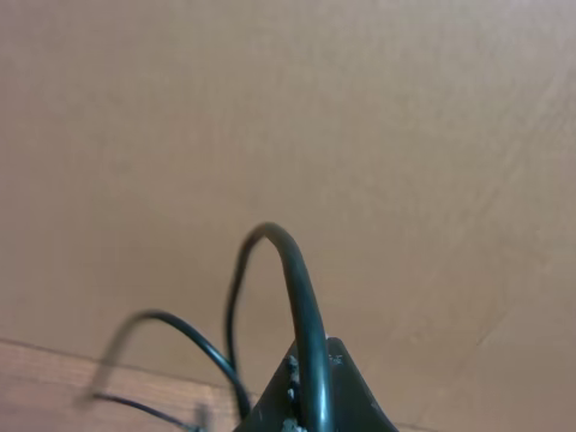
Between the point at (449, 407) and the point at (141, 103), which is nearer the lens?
The point at (141, 103)
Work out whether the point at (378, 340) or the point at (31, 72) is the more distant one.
The point at (378, 340)
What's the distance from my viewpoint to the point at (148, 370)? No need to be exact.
0.69 m
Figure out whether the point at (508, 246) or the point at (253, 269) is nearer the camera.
The point at (508, 246)
